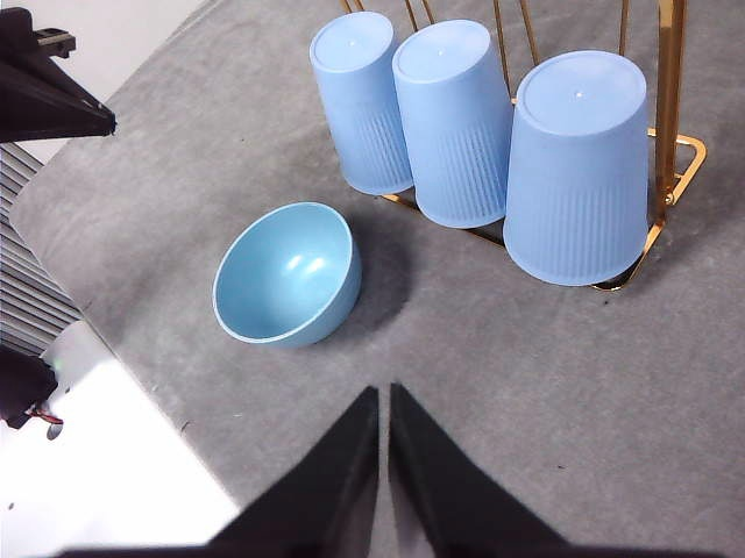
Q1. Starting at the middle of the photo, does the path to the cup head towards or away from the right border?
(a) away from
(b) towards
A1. b

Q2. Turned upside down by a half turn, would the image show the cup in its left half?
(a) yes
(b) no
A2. a

